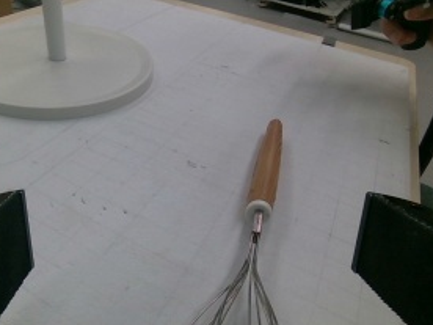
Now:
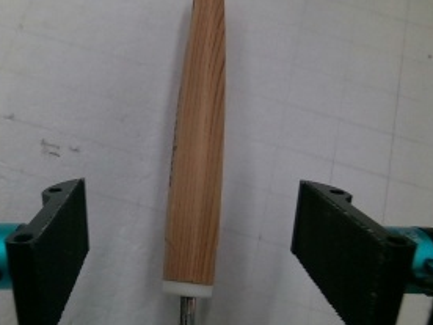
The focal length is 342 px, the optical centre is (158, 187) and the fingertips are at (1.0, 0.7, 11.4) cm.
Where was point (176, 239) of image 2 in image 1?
[256, 186]
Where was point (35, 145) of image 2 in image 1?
[184, 161]
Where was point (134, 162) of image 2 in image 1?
[231, 177]
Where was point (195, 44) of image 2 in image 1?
[268, 136]
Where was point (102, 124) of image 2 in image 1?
[217, 161]
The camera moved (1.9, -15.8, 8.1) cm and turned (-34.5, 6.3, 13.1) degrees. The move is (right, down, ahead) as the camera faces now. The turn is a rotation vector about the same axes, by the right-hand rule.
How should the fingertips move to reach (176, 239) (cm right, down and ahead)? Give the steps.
In image 1: (256, 186)
Lens distortion: small
Corrected for the turn = (256, 186) rotated by (34.5, -6.3, -13.1) degrees = (203, -69)
Disparity in y = -69 − 239 = -308 px
Pixels from centre = -69 − 187 = -256 px
Depth = (focal length × move down − pixels from centre × move ahead) ÷ disparity = (342 × (-15.8) − (-256) × 8.1) ÷ (-308) = (-5403.6 − (-2073.6)) ÷ (-308) = -3330 ÷ (-308) = 10.8 cm
Right of the camera = (x − centre x) × depth ÷ focal length = (176 − 158) × 10.8 ÷ 342 = 0.6 cm
Down from the camera = (y − centre y) × depth ÷ focal length = (239 − 187) × 10.8 ÷ 342 = 1.6 cm
Offset = (right, down, depth) − fingertips = (0.6, 1.6, 10.8) − (1.0, 0.7, 11.4) = (-0.4, 0.9, -0.6) cm
If I closed now, would that point be between the fingertips? yes
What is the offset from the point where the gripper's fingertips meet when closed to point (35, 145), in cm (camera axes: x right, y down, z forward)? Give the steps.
In image 1: (184, 161)
Lens distortion: small
Corrected for the turn = (184, 161) rotated by (34.5, -6.3, -13.1) degrees = (110, -89)
Disparity in y = -89 − 145 = -234 px
Pixels from centre = -89 − 187 = -276 px
Depth = (focal length × move down − pixels from centre × move ahead) ÷ disparity = (342 × (-15.8) − (-276) × 8.1) ÷ (-234) = (-5403.6 − (-2235.6)) ÷ (-234) = -3168 ÷ (-234) = 13.5 cm
Right of the camera = (x − centre x) × depth ÷ focal length = (35 − 158) × 13.5 ÷ 342 = -4.9 cm
Down from the camera = (y − centre y) × depth ÷ focal length = (145 − 187) × 13.5 ÷ 342 = -1.7 cm
Offset = (right, down, depth) − fingertips = (-4.9, -1.7, 13.5) − (1.0, 0.7, 11.4) = (-5.9, -2.4, 2.1) cm
If I closed now, would that point be between the fingertips? no
